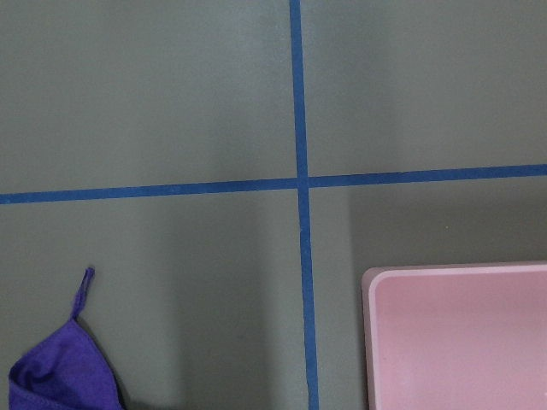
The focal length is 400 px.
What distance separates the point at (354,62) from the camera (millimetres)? 369
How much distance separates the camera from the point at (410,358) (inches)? 13.7
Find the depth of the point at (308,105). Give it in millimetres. 370
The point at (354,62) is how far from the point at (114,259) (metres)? 0.293
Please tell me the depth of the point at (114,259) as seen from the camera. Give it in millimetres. 378
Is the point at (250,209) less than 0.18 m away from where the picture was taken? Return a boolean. False
